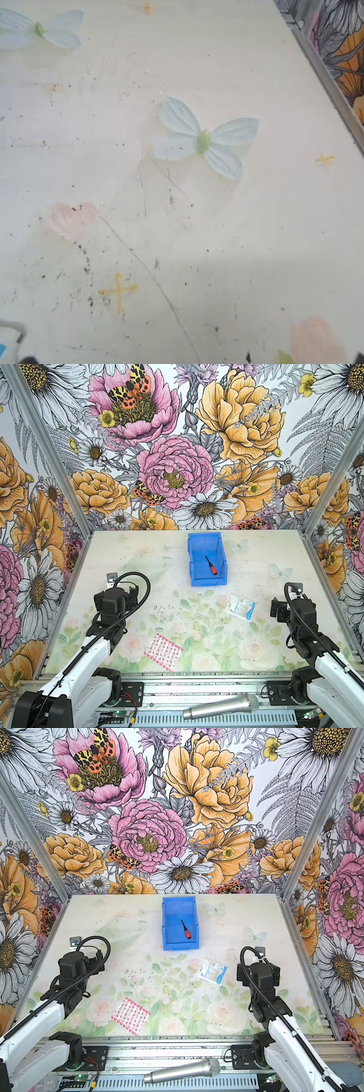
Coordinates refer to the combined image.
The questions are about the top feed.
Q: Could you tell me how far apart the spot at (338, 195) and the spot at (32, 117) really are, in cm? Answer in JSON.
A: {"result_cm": 29.5}
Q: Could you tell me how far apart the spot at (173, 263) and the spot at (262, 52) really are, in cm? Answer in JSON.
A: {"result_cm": 29.8}
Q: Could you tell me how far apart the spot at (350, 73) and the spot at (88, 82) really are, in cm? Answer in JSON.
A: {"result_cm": 37.2}
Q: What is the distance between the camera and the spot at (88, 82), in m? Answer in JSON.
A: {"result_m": 0.335}
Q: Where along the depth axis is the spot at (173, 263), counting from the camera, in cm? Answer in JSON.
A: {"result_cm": 23.1}
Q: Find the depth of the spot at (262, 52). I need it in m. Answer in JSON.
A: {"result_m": 0.406}
